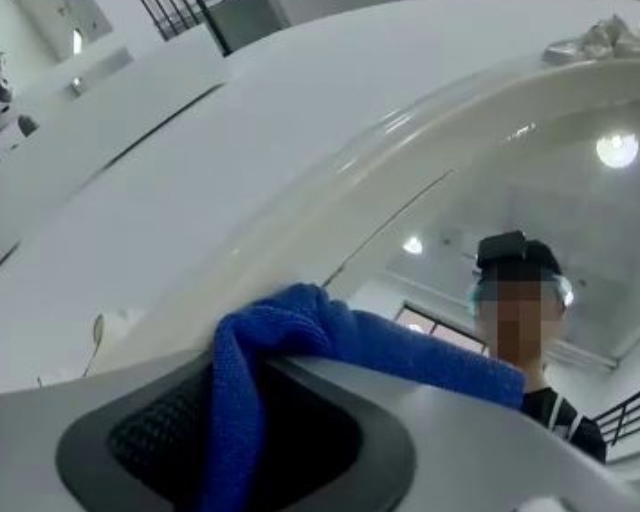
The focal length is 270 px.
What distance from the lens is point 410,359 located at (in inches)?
4.76

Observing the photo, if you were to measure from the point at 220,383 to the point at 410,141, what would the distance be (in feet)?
0.50

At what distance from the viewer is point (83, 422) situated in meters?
0.04

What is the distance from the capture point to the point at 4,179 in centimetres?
46.8

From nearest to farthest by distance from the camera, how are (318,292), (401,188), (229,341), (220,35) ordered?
(229,341) < (318,292) < (401,188) < (220,35)

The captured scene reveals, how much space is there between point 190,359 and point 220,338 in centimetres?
1.4

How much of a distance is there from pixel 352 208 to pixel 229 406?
107mm

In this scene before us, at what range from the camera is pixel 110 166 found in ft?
2.31

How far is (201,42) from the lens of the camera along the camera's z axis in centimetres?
79.1

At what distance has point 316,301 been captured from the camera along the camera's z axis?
12.2 cm

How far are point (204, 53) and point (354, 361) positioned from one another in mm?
1180

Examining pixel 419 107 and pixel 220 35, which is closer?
pixel 419 107

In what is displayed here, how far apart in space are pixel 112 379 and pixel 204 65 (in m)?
1.17

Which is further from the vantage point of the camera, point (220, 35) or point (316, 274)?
point (220, 35)

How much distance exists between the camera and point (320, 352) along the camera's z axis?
0.369ft

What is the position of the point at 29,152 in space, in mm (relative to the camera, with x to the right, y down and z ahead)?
(-911, -308, 508)

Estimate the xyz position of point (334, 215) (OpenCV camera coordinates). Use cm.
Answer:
(0.8, -2.0, 14.1)

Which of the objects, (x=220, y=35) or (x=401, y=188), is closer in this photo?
(x=401, y=188)

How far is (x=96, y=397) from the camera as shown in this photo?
56mm

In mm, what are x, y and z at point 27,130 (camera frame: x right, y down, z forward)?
(-2412, -1004, 1278)

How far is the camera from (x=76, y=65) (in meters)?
1.75

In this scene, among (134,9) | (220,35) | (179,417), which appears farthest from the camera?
(220,35)

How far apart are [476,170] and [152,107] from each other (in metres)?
1.03
